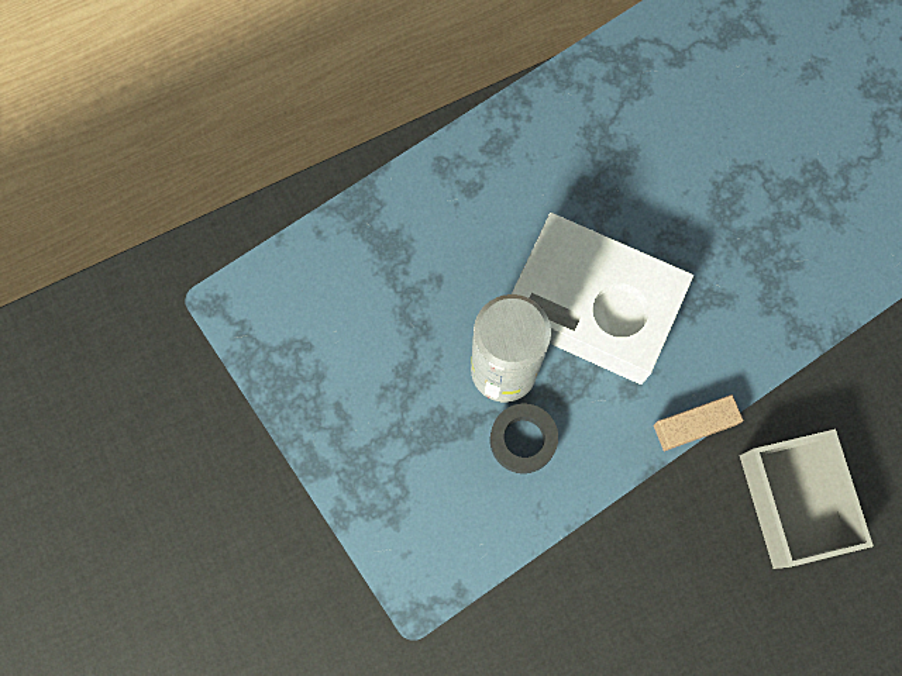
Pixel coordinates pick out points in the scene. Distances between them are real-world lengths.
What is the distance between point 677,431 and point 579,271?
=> 0.145 m
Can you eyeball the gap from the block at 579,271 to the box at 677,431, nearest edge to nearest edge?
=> 0.034 m
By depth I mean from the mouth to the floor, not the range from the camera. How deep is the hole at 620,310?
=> 0.018 m
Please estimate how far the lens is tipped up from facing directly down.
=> 14 deg
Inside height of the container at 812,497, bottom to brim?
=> 0.038 m
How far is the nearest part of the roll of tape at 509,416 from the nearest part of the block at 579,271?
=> 0.055 m
